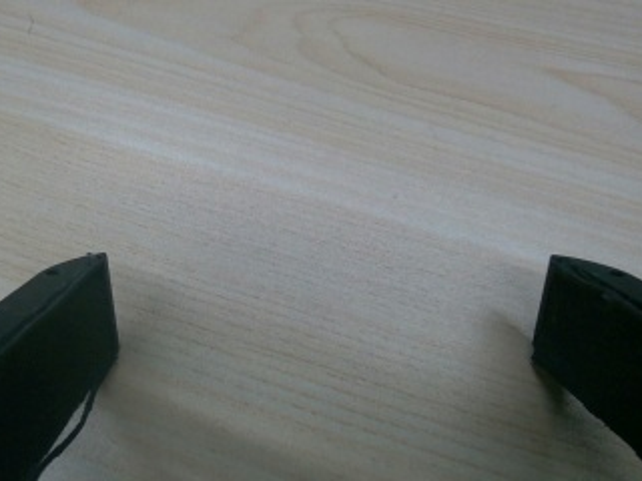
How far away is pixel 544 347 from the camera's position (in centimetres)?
9.2

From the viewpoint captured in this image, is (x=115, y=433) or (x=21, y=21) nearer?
(x=115, y=433)

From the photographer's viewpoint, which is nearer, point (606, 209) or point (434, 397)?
point (434, 397)

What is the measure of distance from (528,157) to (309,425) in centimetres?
9.4

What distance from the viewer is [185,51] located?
0.138 meters

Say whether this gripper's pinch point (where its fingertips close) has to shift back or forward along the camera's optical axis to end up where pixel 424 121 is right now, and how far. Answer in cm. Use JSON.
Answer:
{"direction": "forward", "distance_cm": 1.8}

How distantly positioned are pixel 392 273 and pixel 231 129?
0.201 ft

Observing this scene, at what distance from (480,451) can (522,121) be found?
0.305 feet

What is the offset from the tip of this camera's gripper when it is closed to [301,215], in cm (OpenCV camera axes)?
(-0.5, -1.3, 0.0)

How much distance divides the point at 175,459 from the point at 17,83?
0.121 m

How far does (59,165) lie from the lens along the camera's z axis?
115mm

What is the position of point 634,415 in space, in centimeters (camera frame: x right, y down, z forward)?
(4.8, 2.7, 7.0)

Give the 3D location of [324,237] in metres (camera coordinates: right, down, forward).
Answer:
(0.001, -0.001, 0.111)

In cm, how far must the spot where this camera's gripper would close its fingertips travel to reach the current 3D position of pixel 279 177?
2.7

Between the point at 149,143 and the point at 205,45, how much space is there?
0.043m

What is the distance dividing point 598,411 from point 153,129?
0.122 m

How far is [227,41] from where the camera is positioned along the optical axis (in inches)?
5.55

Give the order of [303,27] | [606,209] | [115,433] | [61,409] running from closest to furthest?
[61,409], [115,433], [606,209], [303,27]

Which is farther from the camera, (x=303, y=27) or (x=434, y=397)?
(x=303, y=27)

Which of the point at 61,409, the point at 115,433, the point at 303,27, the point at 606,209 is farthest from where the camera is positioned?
the point at 303,27

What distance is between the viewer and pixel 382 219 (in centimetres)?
11.4

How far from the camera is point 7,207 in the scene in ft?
0.353

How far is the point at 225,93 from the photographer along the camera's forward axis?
5.14 inches

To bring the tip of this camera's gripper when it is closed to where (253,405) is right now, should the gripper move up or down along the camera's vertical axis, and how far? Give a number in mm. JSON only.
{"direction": "down", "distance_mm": 28}

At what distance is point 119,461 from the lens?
0.084m

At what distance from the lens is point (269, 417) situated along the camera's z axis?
3.55 inches

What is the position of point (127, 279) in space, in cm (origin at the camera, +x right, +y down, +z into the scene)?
(-4.7, 0.9, 10.2)
